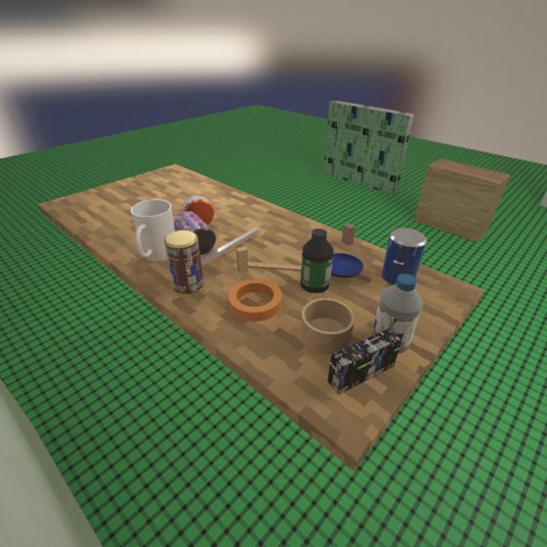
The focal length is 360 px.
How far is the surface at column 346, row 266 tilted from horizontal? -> Approximately 0 deg.
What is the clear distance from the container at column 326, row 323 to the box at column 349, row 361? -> Approximately 3.9 centimetres.
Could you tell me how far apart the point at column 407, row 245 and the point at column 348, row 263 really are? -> Approximately 16.4 centimetres.
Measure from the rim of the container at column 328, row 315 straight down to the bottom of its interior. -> Approximately 4.5 centimetres.
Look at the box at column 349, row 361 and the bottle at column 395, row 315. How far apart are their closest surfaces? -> Approximately 1.0 centimetres.
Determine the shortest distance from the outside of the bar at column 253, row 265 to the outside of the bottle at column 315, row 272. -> Approximately 2.2 centimetres.
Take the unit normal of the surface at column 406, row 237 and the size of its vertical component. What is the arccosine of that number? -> Approximately 1 deg.
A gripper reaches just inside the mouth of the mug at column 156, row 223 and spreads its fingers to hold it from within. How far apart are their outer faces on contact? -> Approximately 8.5 centimetres.
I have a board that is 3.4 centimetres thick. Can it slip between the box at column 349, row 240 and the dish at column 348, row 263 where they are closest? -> Yes.
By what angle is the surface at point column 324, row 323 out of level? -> Approximately 1 deg.
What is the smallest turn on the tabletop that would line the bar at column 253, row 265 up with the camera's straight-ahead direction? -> Approximately 83 deg.
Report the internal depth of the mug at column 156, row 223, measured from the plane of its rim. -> Approximately 11.9 centimetres.
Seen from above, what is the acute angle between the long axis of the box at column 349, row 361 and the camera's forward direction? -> Approximately 61 deg.
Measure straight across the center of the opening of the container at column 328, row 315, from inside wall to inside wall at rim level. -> Approximately 8.4 centimetres.
